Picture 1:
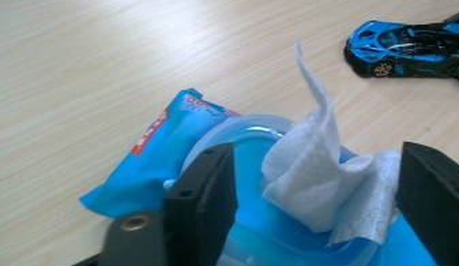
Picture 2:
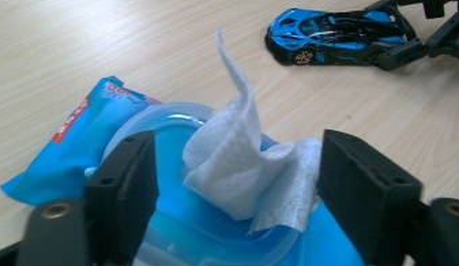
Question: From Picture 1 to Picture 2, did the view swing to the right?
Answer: yes

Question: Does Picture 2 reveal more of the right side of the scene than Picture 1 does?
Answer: yes

